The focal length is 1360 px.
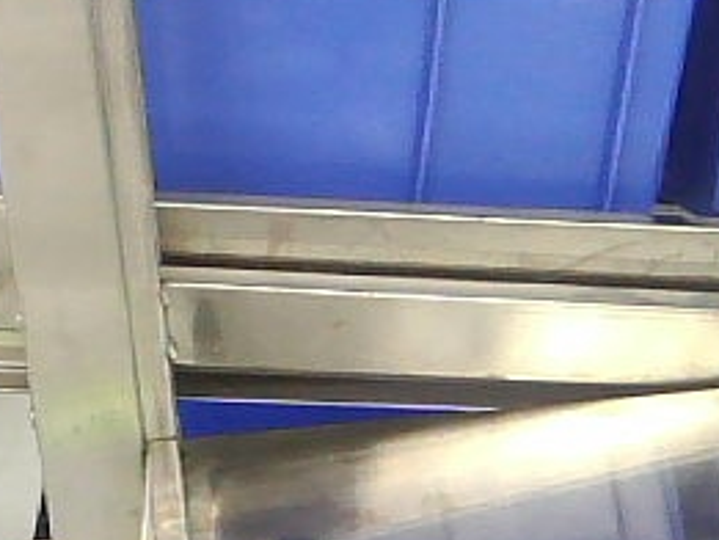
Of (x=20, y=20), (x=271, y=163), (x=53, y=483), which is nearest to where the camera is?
(x=20, y=20)

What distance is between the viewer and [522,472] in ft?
1.906

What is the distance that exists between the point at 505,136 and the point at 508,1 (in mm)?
68

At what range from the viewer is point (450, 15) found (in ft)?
2.240

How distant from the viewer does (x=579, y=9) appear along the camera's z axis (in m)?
0.687

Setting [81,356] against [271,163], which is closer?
[81,356]

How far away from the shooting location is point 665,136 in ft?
2.344

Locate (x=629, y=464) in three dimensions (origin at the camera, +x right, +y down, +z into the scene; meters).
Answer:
(0.113, 0.082, 0.585)

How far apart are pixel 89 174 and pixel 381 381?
17.3 centimetres

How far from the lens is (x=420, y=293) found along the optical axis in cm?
63.9

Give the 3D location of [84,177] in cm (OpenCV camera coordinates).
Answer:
(-12.1, -4.1, 58.9)

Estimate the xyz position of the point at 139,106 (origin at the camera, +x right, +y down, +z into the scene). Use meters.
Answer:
(-0.096, -0.072, 0.589)

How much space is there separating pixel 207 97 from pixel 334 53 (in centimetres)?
6.7

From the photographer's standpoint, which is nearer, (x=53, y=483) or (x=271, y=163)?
(x=53, y=483)

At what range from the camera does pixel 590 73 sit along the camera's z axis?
0.699m

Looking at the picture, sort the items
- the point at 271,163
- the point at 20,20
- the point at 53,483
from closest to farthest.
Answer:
the point at 20,20
the point at 53,483
the point at 271,163

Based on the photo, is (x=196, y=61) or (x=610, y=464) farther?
(x=196, y=61)

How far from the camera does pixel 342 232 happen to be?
0.661 meters

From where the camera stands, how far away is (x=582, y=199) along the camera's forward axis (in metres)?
0.719

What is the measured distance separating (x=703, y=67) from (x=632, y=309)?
0.194 meters

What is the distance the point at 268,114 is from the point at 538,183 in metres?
0.145

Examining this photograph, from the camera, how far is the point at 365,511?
1.811ft

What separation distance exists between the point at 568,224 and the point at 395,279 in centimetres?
9.0
